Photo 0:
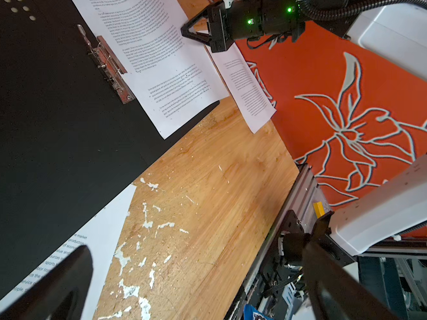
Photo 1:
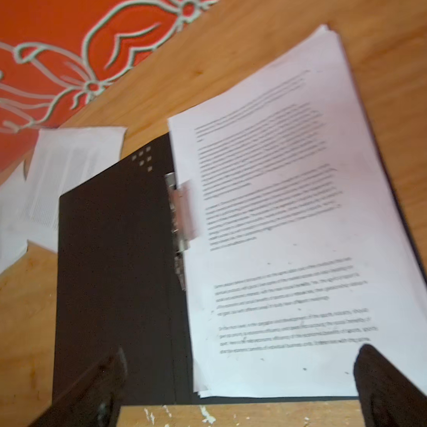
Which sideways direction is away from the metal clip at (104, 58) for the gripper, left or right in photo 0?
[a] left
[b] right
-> b
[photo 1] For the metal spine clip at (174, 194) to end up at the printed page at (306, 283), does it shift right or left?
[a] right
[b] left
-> a
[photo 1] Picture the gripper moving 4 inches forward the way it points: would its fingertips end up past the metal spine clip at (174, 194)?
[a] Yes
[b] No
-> b
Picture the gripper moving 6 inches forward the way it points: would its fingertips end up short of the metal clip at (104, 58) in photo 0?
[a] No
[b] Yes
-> b
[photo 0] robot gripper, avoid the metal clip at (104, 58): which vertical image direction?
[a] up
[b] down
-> b
